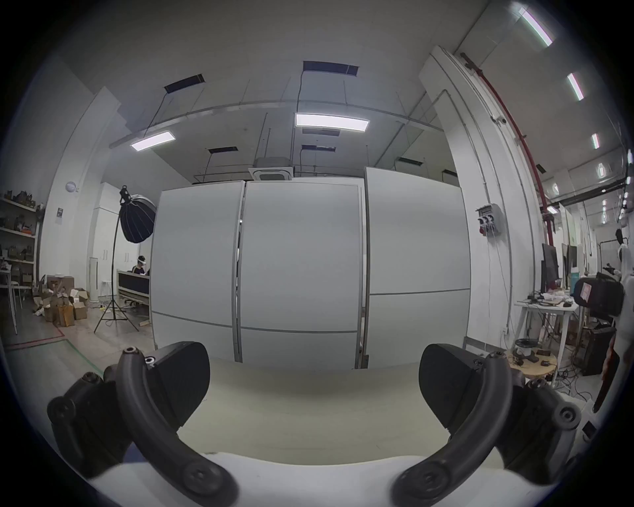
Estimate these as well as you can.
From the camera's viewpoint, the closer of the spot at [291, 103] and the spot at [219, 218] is the spot at [219, 218].
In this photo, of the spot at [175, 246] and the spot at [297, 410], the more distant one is the spot at [175, 246].
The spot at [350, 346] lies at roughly 1.4m from the camera.
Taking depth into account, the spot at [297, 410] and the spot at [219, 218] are 1.5m apart.
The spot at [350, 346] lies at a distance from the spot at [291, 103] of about 4.2m.
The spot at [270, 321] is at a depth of 1.4m.
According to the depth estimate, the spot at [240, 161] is 6.7m from the camera.
